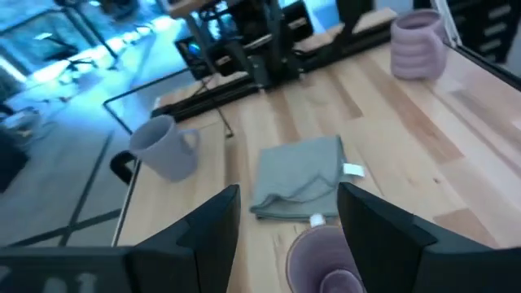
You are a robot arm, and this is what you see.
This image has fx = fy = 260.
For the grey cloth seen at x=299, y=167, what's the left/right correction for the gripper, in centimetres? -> 5.1 cm to the right
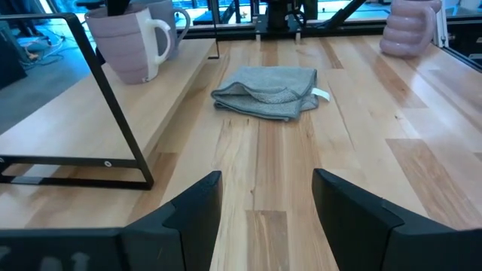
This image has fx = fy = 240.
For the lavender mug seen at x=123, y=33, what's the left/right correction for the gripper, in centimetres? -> 17.4 cm to the left
